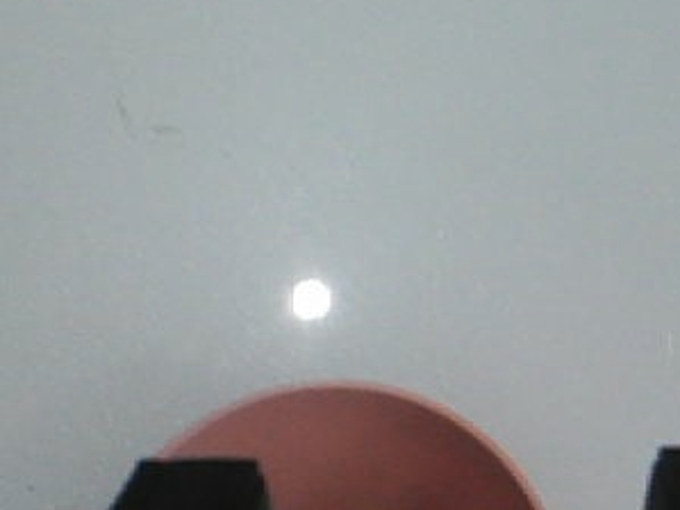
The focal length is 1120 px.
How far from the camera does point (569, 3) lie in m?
0.504

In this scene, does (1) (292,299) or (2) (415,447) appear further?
(1) (292,299)

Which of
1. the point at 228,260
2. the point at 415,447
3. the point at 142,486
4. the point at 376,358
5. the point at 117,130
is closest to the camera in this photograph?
the point at 142,486

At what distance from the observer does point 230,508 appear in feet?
0.343

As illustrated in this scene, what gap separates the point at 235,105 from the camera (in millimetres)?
487

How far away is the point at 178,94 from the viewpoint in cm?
49.3

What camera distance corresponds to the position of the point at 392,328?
1.374 ft

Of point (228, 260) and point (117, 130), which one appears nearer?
point (228, 260)

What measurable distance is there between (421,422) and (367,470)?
2.7 cm

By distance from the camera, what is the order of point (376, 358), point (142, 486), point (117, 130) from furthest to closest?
point (117, 130) → point (376, 358) → point (142, 486)

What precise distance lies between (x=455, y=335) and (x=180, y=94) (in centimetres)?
17.0

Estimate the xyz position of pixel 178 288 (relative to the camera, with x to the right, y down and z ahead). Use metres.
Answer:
(-0.062, 0.013, 0.438)

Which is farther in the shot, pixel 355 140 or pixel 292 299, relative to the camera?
pixel 355 140

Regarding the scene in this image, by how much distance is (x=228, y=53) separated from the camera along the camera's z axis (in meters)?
0.505

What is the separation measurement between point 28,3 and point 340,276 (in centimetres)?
21.3

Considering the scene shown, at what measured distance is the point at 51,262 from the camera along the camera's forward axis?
17.71 inches

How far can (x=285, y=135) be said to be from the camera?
47.5cm

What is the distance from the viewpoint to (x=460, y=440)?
0.330 meters

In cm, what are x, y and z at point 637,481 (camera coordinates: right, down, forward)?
(10.1, 7.7, 37.7)

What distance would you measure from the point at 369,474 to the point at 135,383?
0.360ft

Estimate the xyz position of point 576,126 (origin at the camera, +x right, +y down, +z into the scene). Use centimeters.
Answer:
(10.0, -5.4, 46.5)

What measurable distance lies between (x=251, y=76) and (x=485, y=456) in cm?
23.3

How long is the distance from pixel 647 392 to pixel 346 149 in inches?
6.31
